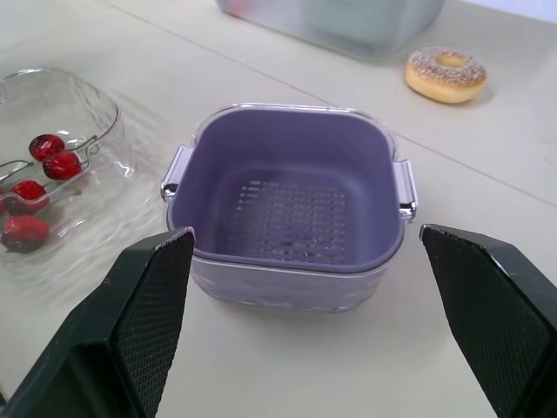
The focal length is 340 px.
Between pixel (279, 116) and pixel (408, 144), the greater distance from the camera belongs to pixel (408, 144).
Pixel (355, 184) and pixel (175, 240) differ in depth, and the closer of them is pixel (175, 240).
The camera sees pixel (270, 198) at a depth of 294 mm.
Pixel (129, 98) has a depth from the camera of 409 mm.
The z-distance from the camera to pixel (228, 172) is 300 mm.
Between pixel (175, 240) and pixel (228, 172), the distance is 221 mm.
